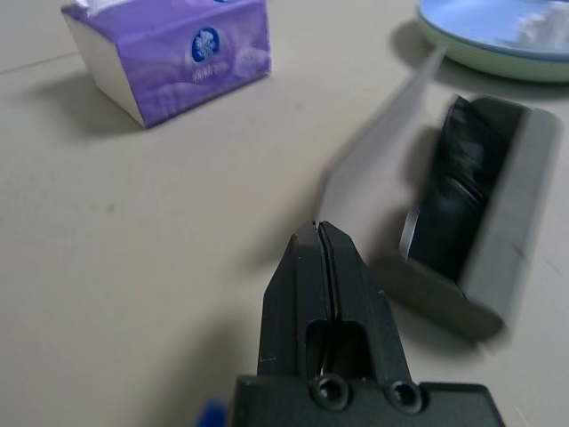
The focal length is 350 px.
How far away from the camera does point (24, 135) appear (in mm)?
252

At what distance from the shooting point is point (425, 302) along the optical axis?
147 mm

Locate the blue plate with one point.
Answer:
(499, 40)

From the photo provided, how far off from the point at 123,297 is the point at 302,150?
0.138 meters

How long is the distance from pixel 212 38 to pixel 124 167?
10.8cm

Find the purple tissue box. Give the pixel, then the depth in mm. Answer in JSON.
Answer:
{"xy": [170, 53], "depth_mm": 227}

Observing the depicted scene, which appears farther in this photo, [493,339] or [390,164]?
[390,164]

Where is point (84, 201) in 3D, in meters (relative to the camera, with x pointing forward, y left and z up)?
(0.207, 0.118, 0.009)

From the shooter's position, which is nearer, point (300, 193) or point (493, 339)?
point (493, 339)

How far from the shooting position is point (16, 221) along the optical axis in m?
0.198

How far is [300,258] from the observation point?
0.098 m

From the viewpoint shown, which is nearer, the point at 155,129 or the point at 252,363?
the point at 252,363

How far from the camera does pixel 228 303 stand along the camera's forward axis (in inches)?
6.39

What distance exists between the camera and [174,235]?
0.189 metres

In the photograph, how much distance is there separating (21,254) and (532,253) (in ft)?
0.866

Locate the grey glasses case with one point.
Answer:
[499, 231]

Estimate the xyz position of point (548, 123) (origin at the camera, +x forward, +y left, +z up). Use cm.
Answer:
(20.1, -15.3, 5.4)

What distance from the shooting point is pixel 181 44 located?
230mm

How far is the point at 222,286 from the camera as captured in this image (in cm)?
16.8

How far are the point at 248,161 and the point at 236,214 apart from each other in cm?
4.6
